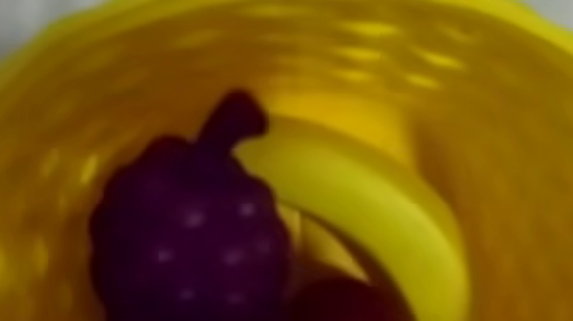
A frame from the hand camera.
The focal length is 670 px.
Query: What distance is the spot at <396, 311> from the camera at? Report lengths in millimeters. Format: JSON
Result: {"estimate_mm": 240}
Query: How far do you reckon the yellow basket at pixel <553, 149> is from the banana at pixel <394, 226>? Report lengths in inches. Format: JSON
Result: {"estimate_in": 2.7}
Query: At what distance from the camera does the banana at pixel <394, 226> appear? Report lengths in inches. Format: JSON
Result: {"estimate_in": 9.5}
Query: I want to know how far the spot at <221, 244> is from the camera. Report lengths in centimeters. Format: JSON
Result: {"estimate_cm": 21.6}
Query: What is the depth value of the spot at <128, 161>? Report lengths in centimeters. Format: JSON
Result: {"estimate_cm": 23.3}
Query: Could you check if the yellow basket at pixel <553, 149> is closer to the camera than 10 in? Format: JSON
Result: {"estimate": true}
